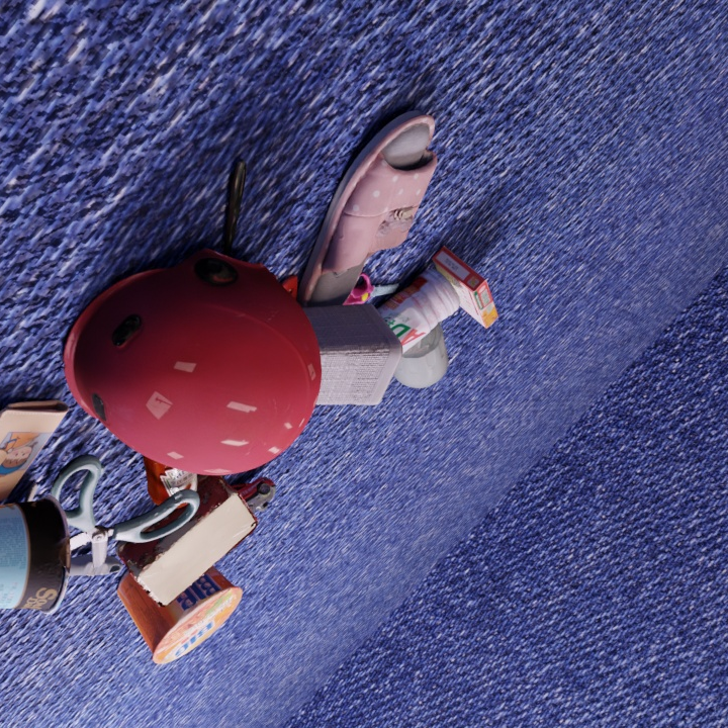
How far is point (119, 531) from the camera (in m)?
0.975
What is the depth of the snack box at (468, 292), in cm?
127.2
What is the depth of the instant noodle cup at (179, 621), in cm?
127.4
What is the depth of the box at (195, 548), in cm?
118.0
